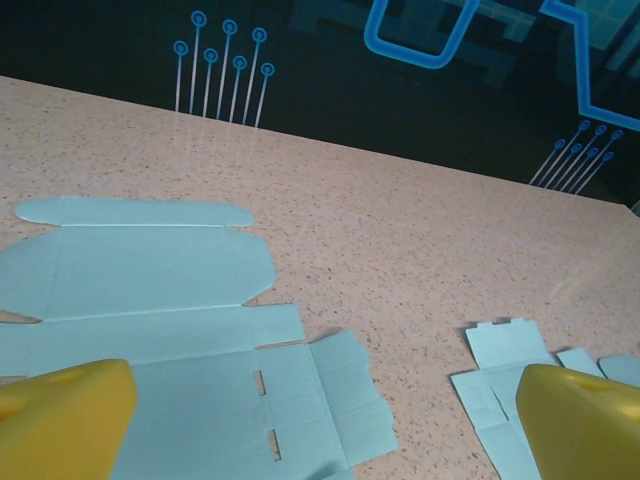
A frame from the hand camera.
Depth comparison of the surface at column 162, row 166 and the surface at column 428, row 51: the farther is the surface at column 428, row 51.
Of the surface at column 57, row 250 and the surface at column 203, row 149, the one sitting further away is the surface at column 203, row 149.
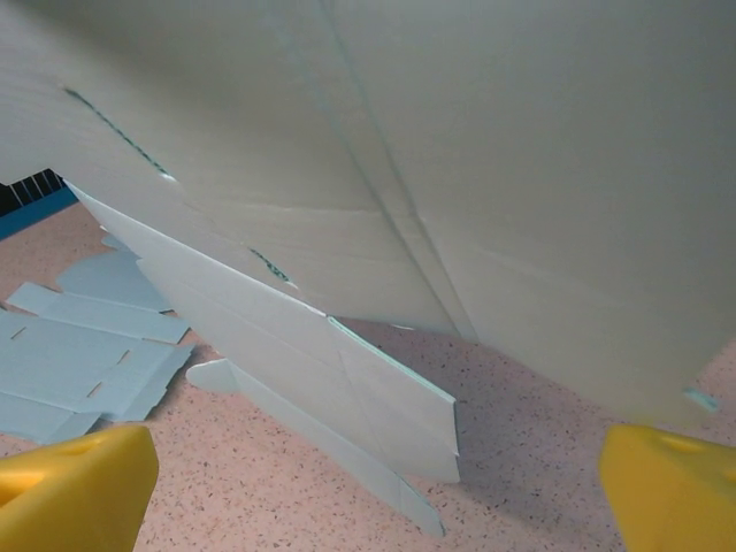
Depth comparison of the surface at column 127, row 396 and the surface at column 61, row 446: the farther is the surface at column 127, row 396.
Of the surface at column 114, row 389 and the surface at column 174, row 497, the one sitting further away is the surface at column 114, row 389.
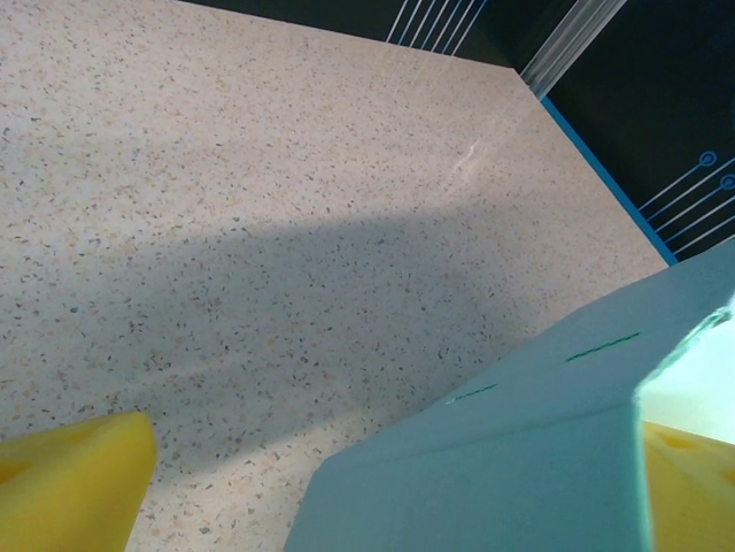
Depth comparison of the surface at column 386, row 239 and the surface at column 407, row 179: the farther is the surface at column 407, row 179.
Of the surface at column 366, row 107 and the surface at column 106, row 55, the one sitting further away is the surface at column 366, row 107.
